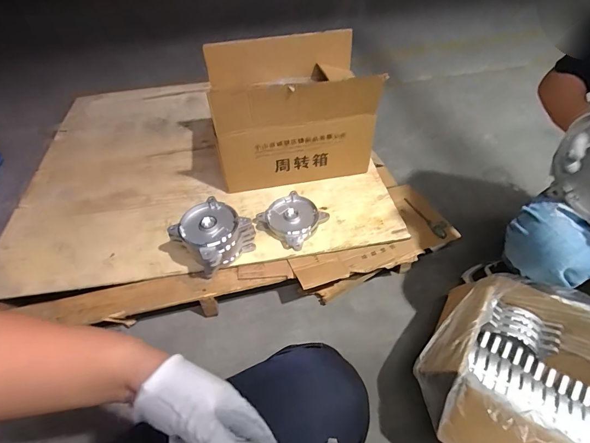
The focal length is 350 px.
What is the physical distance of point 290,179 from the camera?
1017 mm

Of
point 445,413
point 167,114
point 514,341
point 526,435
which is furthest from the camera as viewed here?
point 167,114

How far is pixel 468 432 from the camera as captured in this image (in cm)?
54.2

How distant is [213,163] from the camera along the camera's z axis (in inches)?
43.31

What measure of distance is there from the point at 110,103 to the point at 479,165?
1383 millimetres

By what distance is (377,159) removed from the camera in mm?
1085

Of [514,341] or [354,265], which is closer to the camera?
[514,341]

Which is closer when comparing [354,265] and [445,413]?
[445,413]

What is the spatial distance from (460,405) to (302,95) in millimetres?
684

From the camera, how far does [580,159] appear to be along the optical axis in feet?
1.791

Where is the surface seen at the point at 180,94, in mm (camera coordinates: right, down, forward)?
(-446, -494, 1359)

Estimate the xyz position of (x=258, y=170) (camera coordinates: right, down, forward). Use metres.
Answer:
(-0.103, -0.144, 0.977)

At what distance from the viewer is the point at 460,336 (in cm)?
62.5

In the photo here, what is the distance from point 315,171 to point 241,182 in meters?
0.216

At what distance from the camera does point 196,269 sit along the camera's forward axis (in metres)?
0.848

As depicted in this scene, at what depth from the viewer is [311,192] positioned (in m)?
1.035

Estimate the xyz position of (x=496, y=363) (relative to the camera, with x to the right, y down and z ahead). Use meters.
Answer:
(0.372, 0.261, 0.649)

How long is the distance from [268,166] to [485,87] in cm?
129.7

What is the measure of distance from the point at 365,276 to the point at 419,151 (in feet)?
2.174

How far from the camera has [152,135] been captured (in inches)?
46.77

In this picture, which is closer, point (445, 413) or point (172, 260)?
point (445, 413)

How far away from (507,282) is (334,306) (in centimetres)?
38.1

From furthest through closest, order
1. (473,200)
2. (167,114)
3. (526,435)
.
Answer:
(167,114), (473,200), (526,435)
